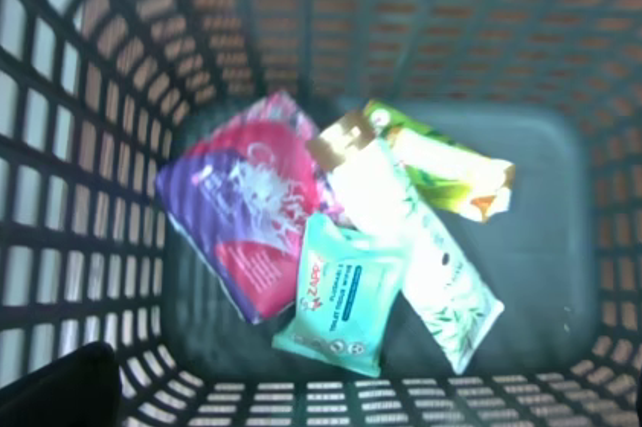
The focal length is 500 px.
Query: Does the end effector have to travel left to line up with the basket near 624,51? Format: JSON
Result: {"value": false}
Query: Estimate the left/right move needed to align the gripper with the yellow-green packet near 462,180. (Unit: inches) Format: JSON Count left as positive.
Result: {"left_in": -2.9}
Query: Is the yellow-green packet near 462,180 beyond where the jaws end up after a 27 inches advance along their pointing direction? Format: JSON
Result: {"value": false}
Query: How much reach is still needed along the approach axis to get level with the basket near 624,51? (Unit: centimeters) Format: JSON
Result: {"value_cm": 27.2}
